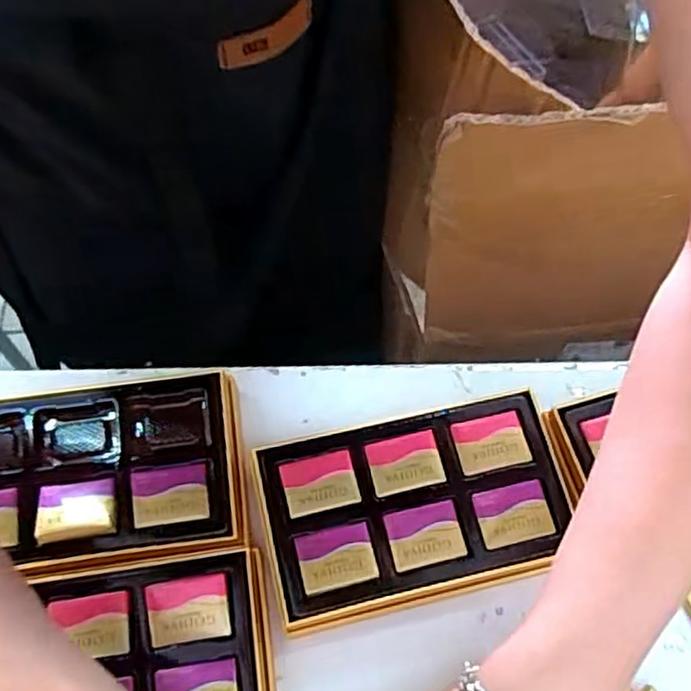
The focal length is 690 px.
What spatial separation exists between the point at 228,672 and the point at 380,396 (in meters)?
0.189

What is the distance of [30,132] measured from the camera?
0.458 metres

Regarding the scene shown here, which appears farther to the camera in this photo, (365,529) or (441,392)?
(441,392)

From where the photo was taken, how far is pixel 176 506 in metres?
0.367

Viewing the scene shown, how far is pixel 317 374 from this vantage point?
43.8 cm

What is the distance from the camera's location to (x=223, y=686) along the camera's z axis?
12.60 inches

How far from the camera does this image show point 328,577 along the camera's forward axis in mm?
342

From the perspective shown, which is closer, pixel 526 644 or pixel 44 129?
pixel 526 644

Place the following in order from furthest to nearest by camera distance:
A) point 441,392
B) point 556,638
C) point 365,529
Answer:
1. point 441,392
2. point 365,529
3. point 556,638

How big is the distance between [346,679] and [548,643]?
17.4 cm

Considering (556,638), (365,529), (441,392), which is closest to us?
(556,638)

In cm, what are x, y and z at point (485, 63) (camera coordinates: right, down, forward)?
(8.8, -16.7, 45.5)

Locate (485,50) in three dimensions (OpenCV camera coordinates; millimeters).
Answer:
(87, -172, 450)

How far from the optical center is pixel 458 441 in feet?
1.238

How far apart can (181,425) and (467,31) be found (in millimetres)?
292

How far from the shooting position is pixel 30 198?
1.637ft

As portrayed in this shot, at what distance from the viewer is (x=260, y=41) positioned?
1.328ft

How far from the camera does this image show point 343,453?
14.91 inches

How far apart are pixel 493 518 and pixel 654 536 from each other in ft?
0.461

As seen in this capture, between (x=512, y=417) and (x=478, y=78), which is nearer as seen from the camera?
(x=512, y=417)

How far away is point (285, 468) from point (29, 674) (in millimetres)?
162

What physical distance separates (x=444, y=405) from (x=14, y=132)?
30.1 cm

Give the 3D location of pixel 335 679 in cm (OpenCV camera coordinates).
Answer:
(-0.6, 18.2, 35.0)
